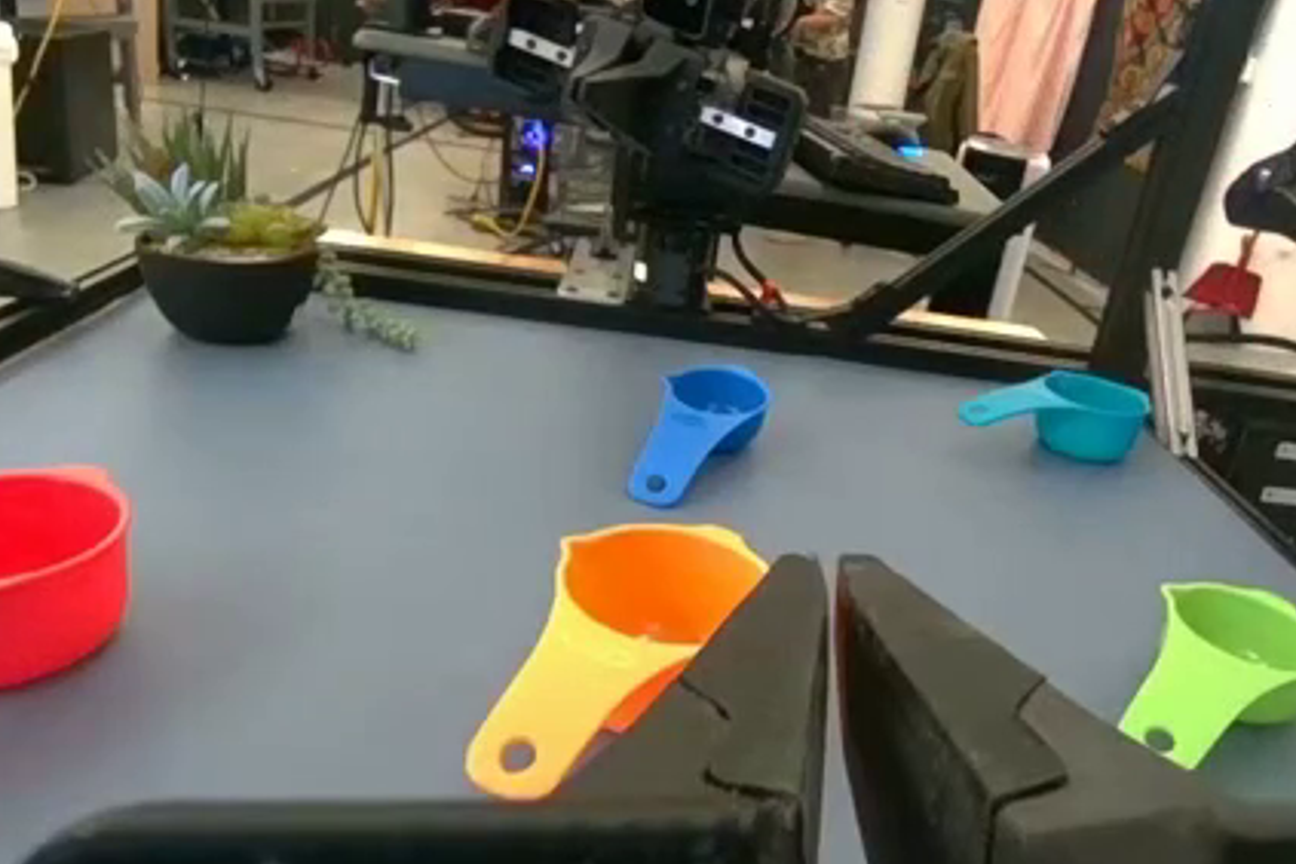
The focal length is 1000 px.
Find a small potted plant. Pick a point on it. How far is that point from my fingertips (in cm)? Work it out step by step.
Where the fingertips would meet: at (832, 596), depth ~ 11.0 cm
Small potted plant: at (231, 255), depth ~ 57.0 cm
Forward = object depth - fingertip depth = 57.0 - 11.0 = 46.0 cm
Right of the fingertips ~ -30.4 cm
Down from the fingertips ~ -11.6 cm
Total distance = sqrt(forward**2 + right**2 + down**2) = sqrt(46.0**2 + (-30.4)**2 + (-11.6)**2) = 56.3 cm
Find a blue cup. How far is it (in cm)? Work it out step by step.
Position in the image: (1089, 409)
Edge pixels: (1002, 389), (1139, 435)
Apparent span = sqrt((1139 - 1002)**2 + (435 - 389)**2) = 145 px
True span ~ 9.3 cm
Distance = focal length * true span / apparent span = 1000 * 9.3 / 145 = 64.1 cm
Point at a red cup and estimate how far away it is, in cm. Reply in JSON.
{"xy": [7, 608], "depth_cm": 30.2}
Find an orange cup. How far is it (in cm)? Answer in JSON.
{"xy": [654, 580], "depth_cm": 38.0}
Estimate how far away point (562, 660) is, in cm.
30.0
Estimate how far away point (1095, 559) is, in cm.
51.7
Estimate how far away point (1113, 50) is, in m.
4.660
